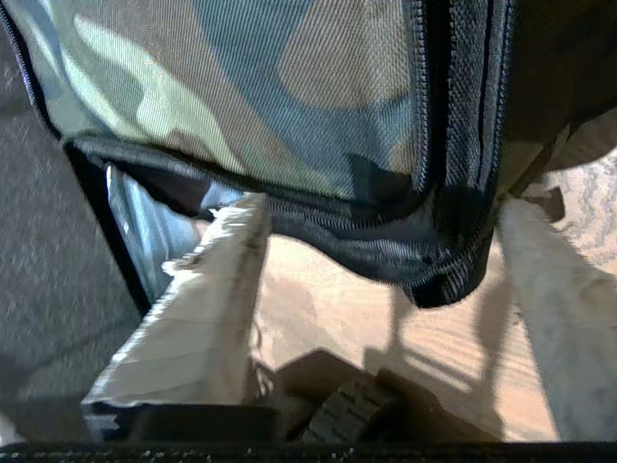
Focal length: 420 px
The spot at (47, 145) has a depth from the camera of 59 cm.
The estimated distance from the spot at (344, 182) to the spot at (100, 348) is 68 cm.
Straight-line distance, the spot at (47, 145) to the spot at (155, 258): 21 cm.
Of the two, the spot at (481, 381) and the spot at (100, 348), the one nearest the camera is the spot at (481, 381).
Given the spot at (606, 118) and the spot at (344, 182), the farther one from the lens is the spot at (606, 118).
